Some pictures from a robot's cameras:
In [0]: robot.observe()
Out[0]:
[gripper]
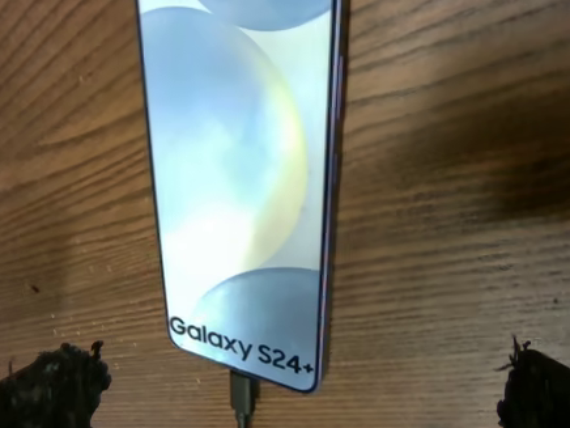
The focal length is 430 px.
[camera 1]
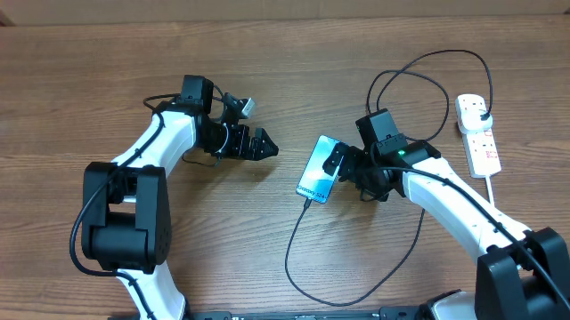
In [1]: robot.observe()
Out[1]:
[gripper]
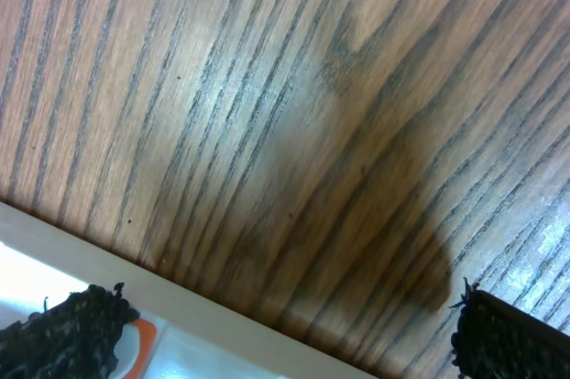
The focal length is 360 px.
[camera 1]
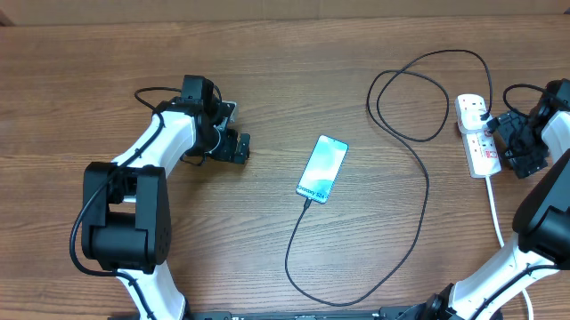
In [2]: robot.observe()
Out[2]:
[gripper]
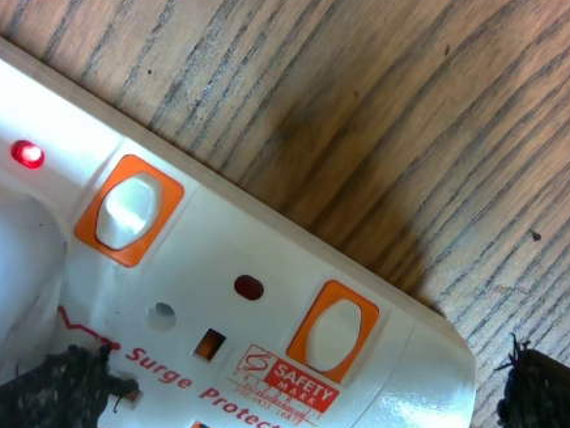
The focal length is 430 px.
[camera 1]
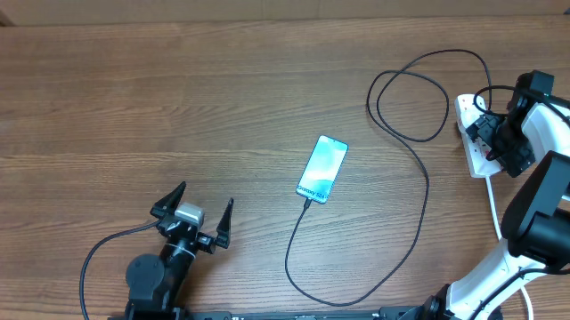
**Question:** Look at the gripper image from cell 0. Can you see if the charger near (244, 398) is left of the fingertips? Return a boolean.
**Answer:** true

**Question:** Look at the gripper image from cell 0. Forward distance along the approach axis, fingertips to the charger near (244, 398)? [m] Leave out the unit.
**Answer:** 0.068

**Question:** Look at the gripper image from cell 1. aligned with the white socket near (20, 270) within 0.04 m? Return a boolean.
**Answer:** false

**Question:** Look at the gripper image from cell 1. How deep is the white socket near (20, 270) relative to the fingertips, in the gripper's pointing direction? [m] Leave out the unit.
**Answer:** 0.010

